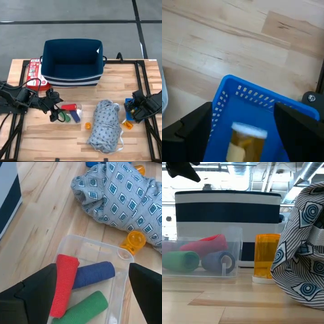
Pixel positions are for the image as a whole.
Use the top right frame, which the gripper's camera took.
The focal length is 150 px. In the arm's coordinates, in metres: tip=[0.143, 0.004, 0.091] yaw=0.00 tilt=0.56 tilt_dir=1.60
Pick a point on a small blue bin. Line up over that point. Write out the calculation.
Small blue bin: at (261, 113)
Where the gripper would land: (238, 110)
Offset right in the image: about 0.034 m
Offset up in the image: about -0.005 m
Image right, in the arm's axes = (cos(yaw), sin(yaw)) = (cos(0.00), sin(0.00)) = (1.000, 0.000)
Image up, in the arm's axes = (-sin(yaw), cos(yaw)) = (0.000, 1.000)
Move = offset right * image right + offset up * image up = 0.034 * (1.000, 0.000) + (-0.005) * (0.000, 1.000) = (0.034, -0.005) m
New position = tip + move = (0.143, 0.004) + (0.034, -0.005) = (0.177, -0.001) m
Distance to move = sqrt(0.034^2 + (-0.005)^2) = 0.034 m
Lined up before moving (within 0.02 m)? 0.034 >= 0.02, so no
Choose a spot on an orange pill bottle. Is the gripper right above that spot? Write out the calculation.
Orange pill bottle: at (246, 142)
Where the gripper would land: (238, 110)
Offset right in the image: about 0.007 m
Offset up in the image: about -0.036 m
Image right, in the arm's axes = (cos(yaw), sin(yaw)) = (cos(0.00), sin(0.00)) = (1.000, 0.000)
Image up, in the arm's axes = (-sin(yaw), cos(yaw)) = (0.000, 1.000)
Move = offset right * image right + offset up * image up = 0.007 * (1.000, 0.000) + (-0.036) * (0.000, 1.000) = (0.007, -0.036) m
New position = tip + move = (0.143, 0.004) + (0.007, -0.036) = (0.150, -0.032) m
Distance to move = sqrt(0.007^2 + (-0.036)^2) = 0.037 m
Lined up (within 0.02 m)? 0.037 >= 0.02, so no
